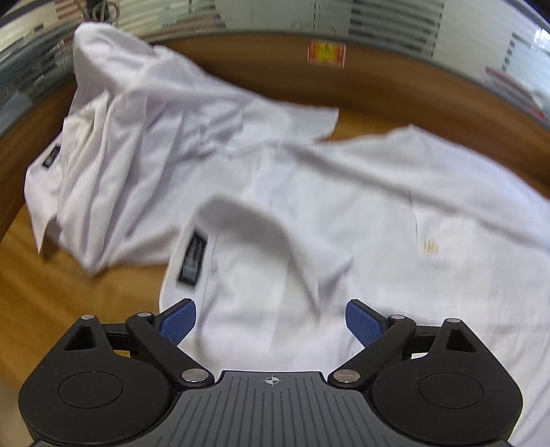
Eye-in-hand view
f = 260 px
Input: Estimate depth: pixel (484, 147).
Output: 30.7 centimeters
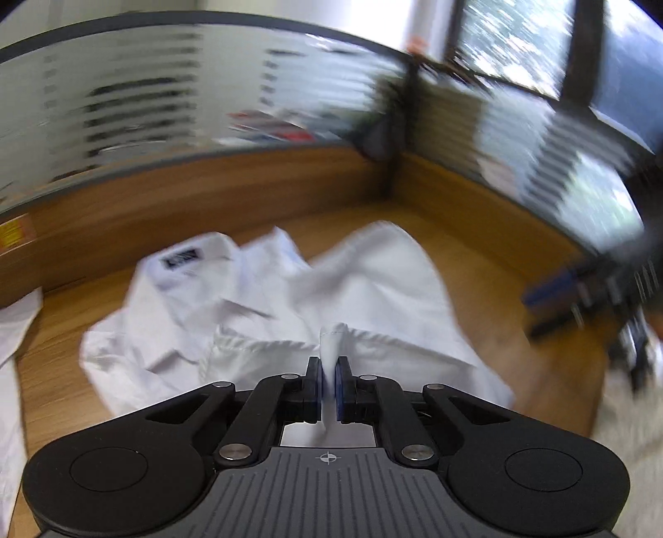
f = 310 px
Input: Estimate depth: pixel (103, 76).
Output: 24.0 centimeters
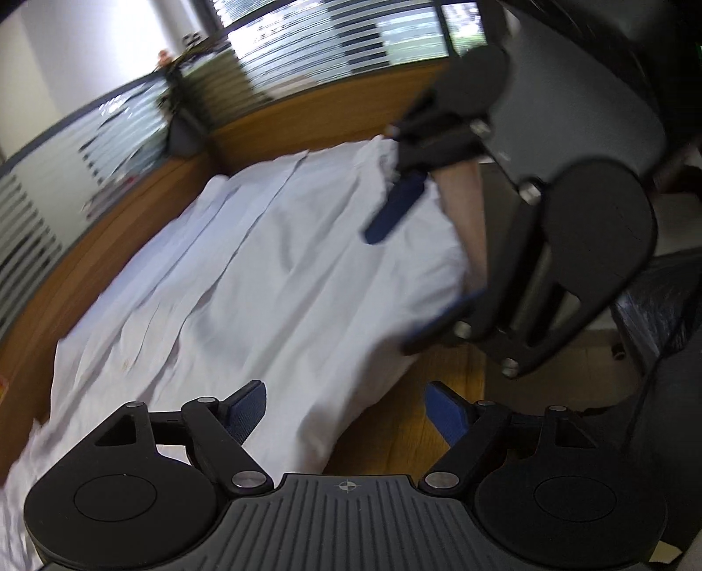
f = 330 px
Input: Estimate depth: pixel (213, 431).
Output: 7.7 centimeters
